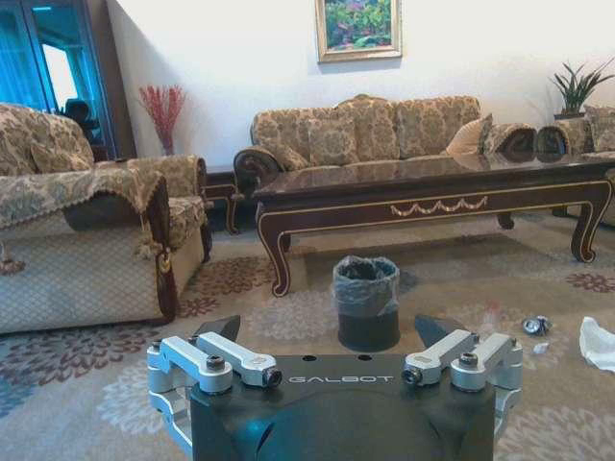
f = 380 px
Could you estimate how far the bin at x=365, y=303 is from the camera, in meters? 1.25
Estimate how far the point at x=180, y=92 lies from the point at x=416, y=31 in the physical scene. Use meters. 2.24
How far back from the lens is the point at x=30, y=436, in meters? 1.04
